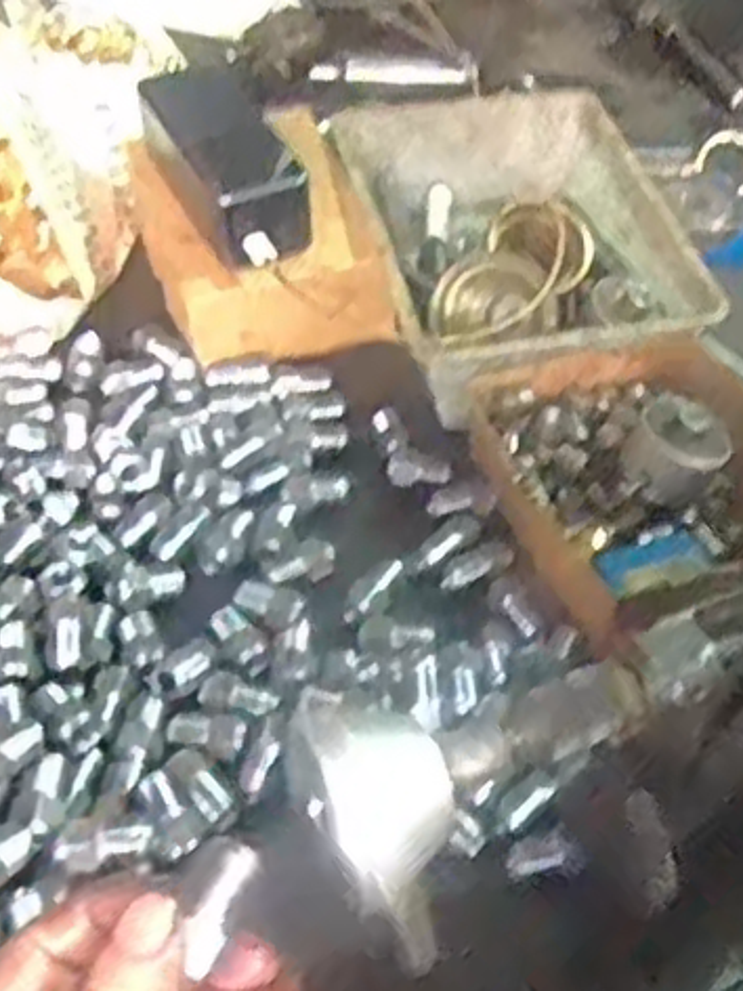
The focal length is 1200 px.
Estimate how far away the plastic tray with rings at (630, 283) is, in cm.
71.8
